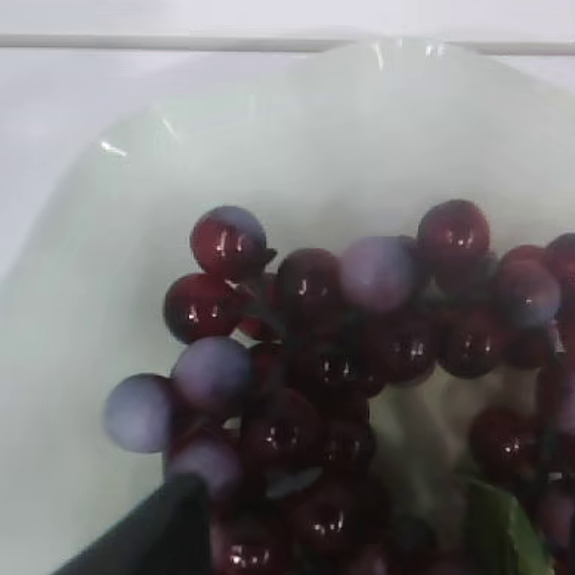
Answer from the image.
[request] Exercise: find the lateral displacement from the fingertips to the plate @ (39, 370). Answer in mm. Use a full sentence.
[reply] The left/right gap between the gripper fingers and the plate @ (39, 370) measures 102 mm left.
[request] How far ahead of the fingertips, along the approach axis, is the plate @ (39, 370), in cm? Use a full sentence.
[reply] The plate @ (39, 370) lies ahead of the gripper tips, along the gripper axis, by 9 cm.
